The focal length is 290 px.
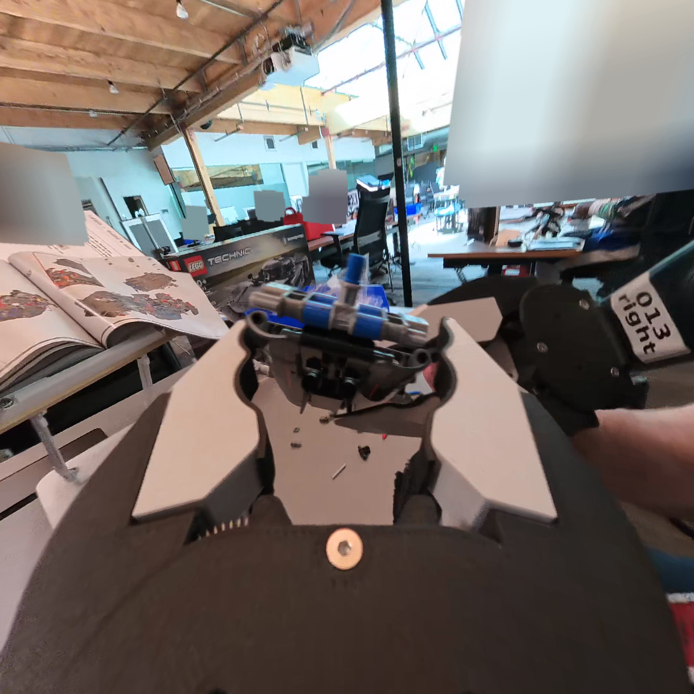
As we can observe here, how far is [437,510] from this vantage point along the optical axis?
70 mm

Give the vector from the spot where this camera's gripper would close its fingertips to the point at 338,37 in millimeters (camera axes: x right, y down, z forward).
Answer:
(-107, -4036, 3659)

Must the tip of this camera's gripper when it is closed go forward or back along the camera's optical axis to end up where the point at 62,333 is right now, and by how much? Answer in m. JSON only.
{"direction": "forward", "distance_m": 0.184}

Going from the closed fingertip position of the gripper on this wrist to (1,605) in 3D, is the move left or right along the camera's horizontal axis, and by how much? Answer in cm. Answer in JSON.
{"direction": "left", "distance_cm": 35.0}

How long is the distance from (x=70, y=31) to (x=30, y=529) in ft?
19.996

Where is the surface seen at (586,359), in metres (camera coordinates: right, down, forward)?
(0.128, 0.007, 0.156)

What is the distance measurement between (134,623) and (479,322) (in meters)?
0.165

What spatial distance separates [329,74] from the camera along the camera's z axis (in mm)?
4866

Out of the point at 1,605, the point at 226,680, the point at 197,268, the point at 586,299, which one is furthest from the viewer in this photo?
the point at 197,268

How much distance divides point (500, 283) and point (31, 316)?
47.3cm

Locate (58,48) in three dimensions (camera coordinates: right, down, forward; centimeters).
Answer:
(-381.3, -393.2, 384.2)

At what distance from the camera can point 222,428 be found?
0.076 meters

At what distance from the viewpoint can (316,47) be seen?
3.861 metres

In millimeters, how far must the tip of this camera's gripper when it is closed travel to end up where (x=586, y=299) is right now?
138

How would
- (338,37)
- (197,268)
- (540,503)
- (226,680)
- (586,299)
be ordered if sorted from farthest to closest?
1. (338,37)
2. (197,268)
3. (586,299)
4. (540,503)
5. (226,680)

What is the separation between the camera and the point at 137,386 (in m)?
1.172

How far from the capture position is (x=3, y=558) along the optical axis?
0.341 m

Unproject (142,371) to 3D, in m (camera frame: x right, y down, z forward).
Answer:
(-0.341, 0.040, 0.485)

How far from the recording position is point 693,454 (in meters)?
0.236

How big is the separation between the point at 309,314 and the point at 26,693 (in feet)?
0.327

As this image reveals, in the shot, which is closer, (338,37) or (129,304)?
(129,304)

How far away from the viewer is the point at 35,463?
0.486 meters

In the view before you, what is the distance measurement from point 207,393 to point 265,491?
297 mm

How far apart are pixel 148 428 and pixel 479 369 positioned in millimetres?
98

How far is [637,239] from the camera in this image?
1.404 meters

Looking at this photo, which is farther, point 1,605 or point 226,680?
point 1,605

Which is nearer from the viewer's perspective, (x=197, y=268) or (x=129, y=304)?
(x=129, y=304)
